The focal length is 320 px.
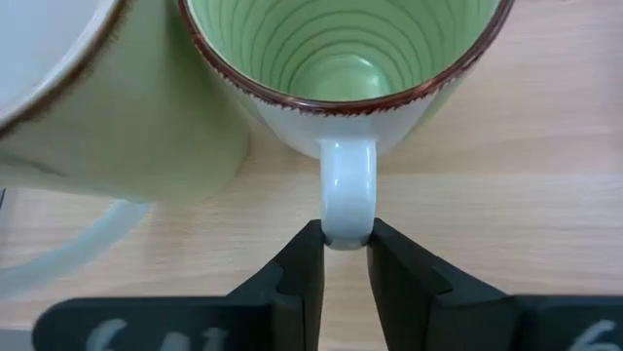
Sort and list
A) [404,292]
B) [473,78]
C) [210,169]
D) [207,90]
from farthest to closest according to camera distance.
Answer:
[473,78] → [210,169] → [207,90] → [404,292]

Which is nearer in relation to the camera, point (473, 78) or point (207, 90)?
point (207, 90)

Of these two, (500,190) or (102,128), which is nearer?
(102,128)

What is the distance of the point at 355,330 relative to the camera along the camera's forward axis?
0.493ft

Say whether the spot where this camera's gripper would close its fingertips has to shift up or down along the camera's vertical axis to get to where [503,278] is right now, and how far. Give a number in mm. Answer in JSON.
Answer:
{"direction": "down", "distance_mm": 28}

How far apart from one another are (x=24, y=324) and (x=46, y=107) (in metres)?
0.172

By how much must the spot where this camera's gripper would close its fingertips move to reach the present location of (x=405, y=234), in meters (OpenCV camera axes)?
(0.035, 0.008, 0.047)

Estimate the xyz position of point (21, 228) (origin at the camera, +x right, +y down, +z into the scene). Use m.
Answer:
(-0.164, 0.028, 0.175)

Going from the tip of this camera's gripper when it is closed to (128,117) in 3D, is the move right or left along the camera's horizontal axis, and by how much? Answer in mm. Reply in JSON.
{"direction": "left", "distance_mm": 57}

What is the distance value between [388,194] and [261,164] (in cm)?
6.9

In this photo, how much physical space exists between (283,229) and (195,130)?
72 millimetres

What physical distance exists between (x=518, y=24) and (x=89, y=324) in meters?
0.217

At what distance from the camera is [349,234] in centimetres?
8.9

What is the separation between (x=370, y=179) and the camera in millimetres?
84

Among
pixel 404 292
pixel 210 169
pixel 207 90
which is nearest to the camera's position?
pixel 404 292

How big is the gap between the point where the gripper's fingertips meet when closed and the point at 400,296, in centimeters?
3.9

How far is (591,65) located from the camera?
0.533 feet

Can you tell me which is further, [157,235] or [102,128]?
[157,235]

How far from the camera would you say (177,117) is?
0.097 m

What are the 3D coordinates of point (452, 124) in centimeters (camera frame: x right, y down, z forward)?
(7.2, -2.9, 16.4)

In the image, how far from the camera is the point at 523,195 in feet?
0.506

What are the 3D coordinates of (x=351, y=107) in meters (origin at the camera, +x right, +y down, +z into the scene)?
(0.008, -0.014, 0.064)

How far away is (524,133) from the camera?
0.160 meters

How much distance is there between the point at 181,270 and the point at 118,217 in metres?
0.047

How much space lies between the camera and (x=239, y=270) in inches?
6.33

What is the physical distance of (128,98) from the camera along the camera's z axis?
75 millimetres

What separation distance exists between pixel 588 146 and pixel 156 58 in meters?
0.192
